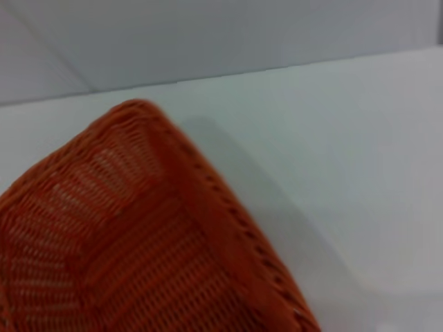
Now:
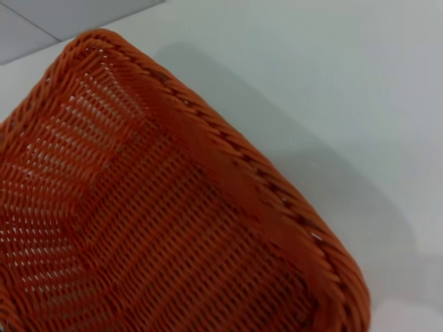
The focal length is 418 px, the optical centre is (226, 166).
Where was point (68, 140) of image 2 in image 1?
[91, 185]
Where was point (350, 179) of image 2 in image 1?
[333, 266]
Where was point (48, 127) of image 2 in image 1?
[77, 172]
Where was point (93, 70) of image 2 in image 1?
[129, 131]
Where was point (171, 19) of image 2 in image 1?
[199, 95]
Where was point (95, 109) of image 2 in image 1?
[121, 163]
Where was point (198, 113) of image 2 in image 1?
[214, 188]
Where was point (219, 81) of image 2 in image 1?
[231, 157]
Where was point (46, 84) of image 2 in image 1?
[87, 136]
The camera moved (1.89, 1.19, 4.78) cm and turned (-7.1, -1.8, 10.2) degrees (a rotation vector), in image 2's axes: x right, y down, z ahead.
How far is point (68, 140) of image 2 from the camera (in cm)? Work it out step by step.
Same point in image 1: (91, 185)
Lens distortion: small
Corrected for the turn = (91, 185) rotated by (7.1, 1.8, -10.2) degrees = (106, 156)
Shift in x = 106 - 68 = 38 px
Pixels from centre = 106 - 226 = -120 px
Depth = (focal length · move right - pixels from centre · move ahead) / shift = (418 · 1.89 - (-120) · 4.78) / 38 = (790.02 - (-573.6)) / 38 = 1363.62 / 38 = 35.9 cm
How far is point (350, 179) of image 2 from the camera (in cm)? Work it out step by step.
Same point in image 1: (333, 266)
Lens distortion: small
Corrected for the turn = (333, 266) rotated by (7.1, 1.8, -10.2) degrees = (356, 192)
Shift in y = 192 - 179 = 13 px
Pixels from centre = 192 - 166 = 26 px
Depth = (focal length · move down - pixels from centre · move ahead) / shift = (418 · 1.19 - 26 · 4.78) / 13 = (497.42 - 124.28) / 13 = 373.14 / 13 = 28.7 cm
